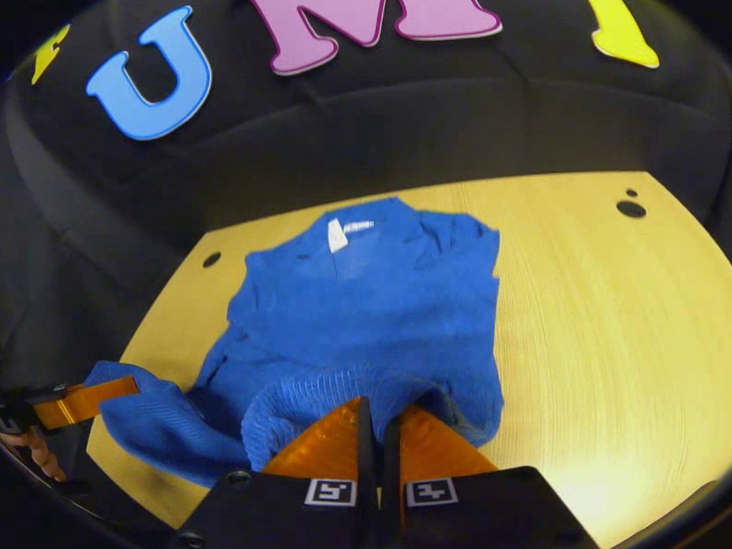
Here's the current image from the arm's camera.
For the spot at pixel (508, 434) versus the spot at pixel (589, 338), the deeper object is the spot at pixel (589, 338).
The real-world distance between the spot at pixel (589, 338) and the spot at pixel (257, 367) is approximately 39.2 centimeters.
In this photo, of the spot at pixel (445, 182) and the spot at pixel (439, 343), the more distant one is the spot at pixel (445, 182).
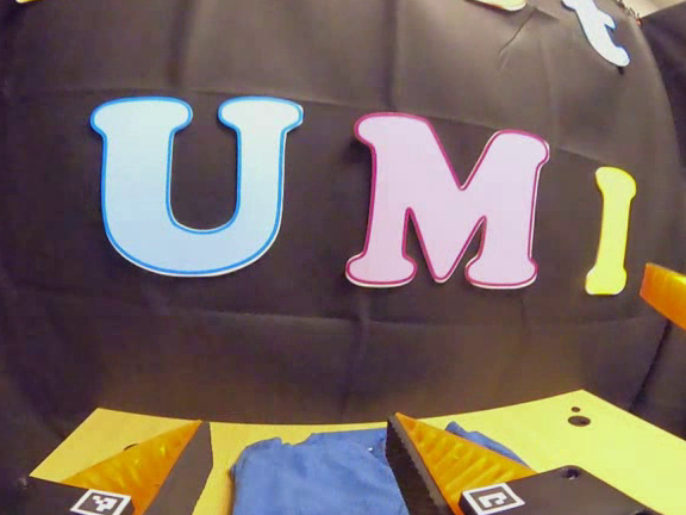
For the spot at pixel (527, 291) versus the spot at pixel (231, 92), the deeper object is the spot at pixel (527, 291).
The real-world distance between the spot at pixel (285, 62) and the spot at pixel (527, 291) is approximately 59.5 centimeters.
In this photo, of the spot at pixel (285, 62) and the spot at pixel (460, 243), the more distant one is the spot at pixel (460, 243).
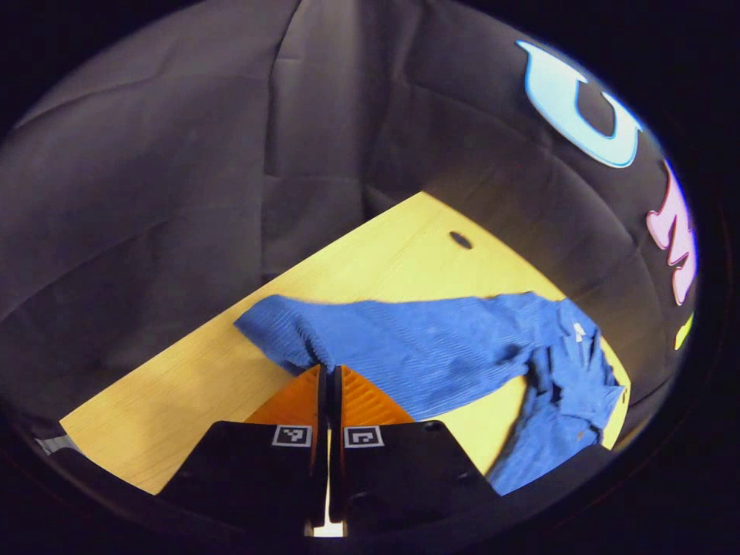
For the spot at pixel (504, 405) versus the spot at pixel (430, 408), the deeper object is the spot at pixel (504, 405).
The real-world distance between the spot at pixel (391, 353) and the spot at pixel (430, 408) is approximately 6.8 centimeters.
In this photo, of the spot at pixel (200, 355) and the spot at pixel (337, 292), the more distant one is the spot at pixel (337, 292).
